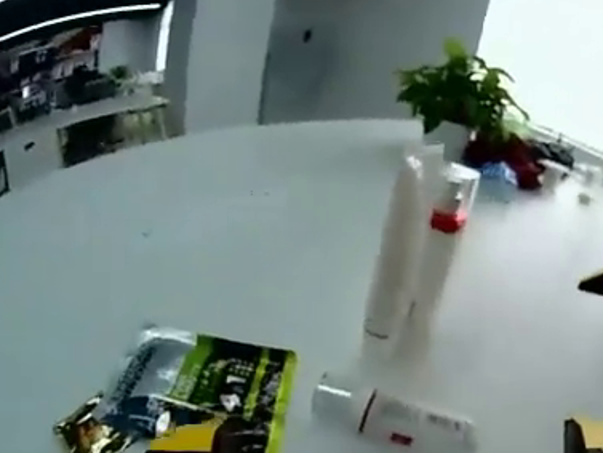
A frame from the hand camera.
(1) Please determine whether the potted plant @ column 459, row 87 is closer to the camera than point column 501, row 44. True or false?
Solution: true
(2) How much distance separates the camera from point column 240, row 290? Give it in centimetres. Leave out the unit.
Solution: 36.4
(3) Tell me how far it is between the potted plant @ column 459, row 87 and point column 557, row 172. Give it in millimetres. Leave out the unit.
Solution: 461
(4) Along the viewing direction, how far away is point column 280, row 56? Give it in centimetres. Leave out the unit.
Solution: 320.0
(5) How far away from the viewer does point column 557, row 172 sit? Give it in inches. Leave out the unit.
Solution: 35.0
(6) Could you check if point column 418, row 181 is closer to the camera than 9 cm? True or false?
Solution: false
